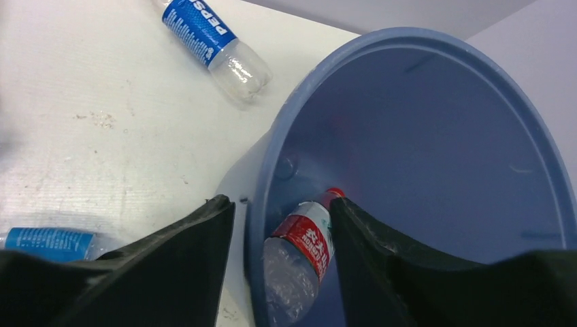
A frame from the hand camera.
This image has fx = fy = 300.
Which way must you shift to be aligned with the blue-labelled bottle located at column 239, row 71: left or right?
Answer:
left
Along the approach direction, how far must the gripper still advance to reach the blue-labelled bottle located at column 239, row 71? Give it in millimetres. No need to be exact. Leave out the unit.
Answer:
242
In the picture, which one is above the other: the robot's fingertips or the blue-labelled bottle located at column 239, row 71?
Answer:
the blue-labelled bottle located at column 239, row 71
